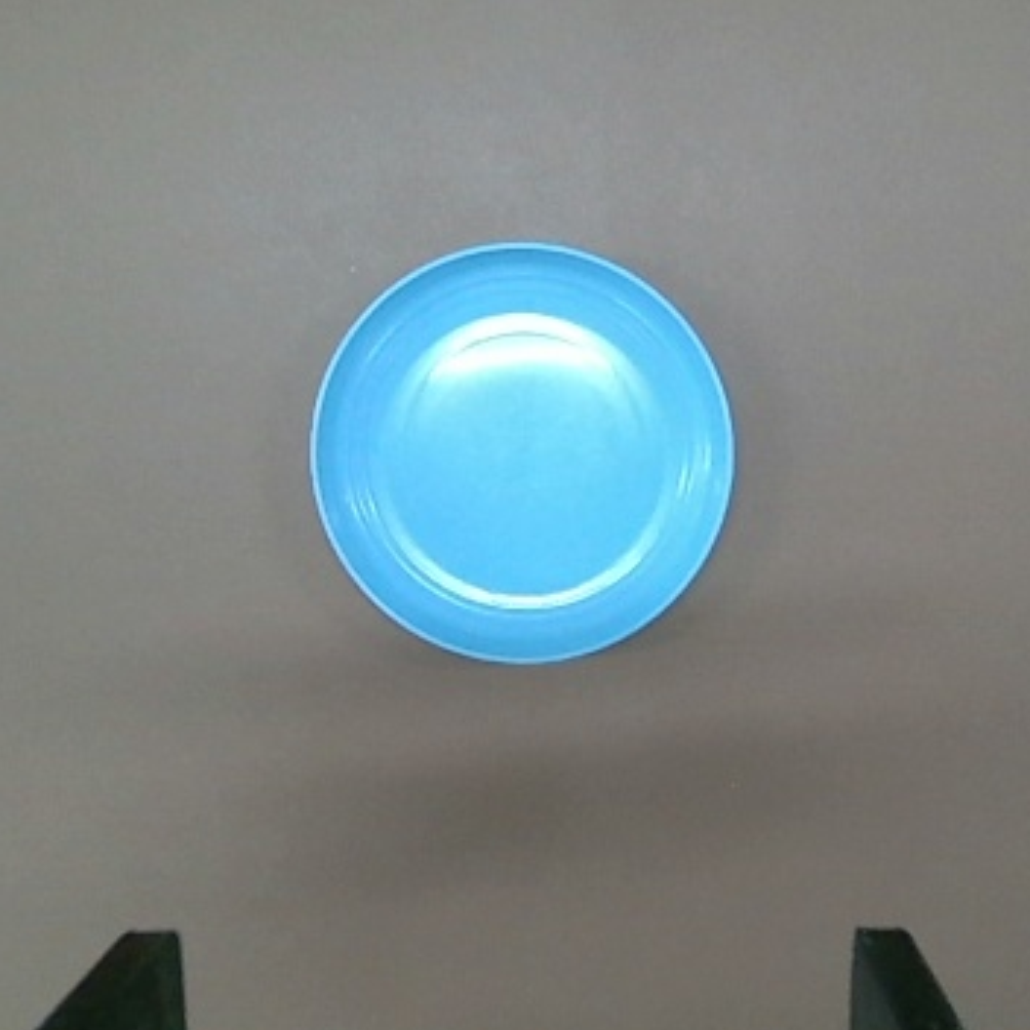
<question>Quick check: width of the blue plate?</question>
<answer>The blue plate measures 19.8cm across.</answer>
